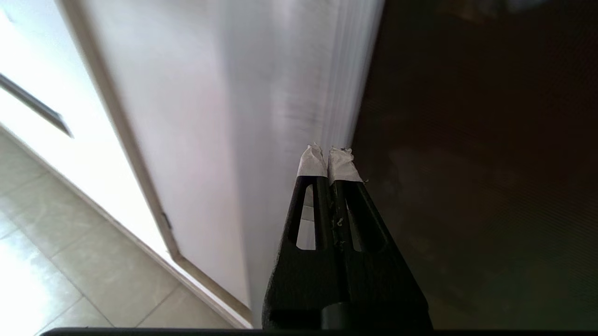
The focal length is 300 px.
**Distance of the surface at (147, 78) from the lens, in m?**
Close to 0.601 meters.

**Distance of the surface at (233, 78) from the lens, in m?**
Close to 0.468 meters.

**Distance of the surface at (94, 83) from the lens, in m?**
Close to 0.690 meters.

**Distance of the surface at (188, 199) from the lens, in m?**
Close to 0.845 meters.

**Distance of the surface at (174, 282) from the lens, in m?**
Close to 1.373 meters.

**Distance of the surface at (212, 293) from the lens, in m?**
Close to 1.188 meters.

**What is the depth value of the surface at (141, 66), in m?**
About 0.588 meters.

